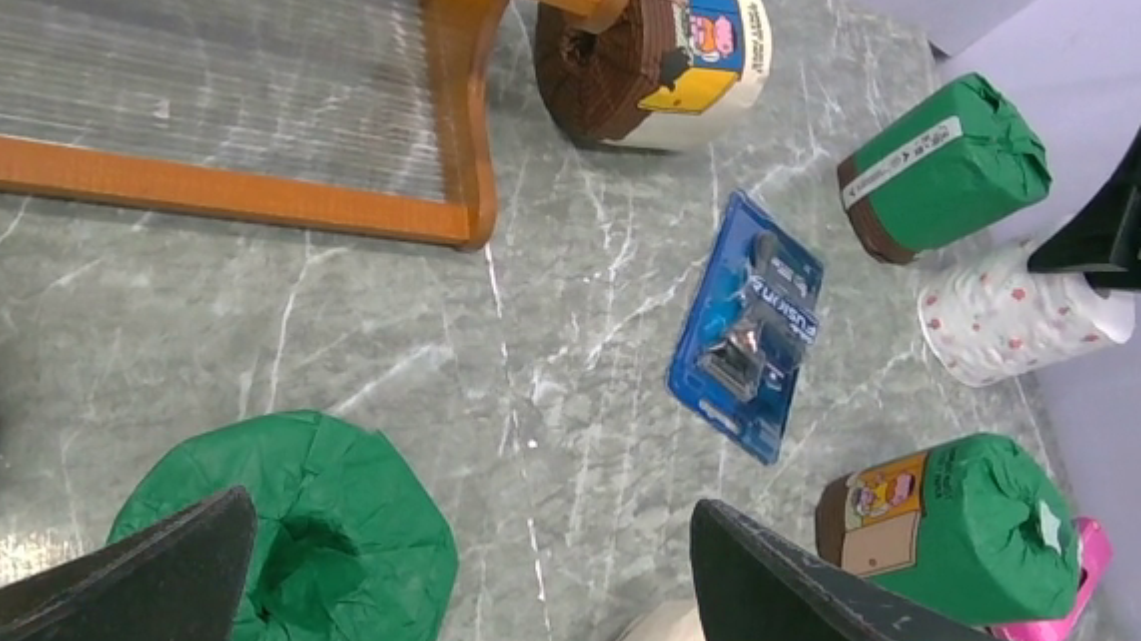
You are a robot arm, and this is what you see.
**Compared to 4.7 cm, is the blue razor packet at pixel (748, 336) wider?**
Yes

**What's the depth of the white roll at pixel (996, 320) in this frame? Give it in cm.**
62.6 cm

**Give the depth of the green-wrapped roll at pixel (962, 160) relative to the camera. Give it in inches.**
22.7 in

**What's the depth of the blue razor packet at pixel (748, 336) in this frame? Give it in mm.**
531 mm

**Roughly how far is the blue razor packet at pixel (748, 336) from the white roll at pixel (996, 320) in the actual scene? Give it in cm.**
25.2 cm

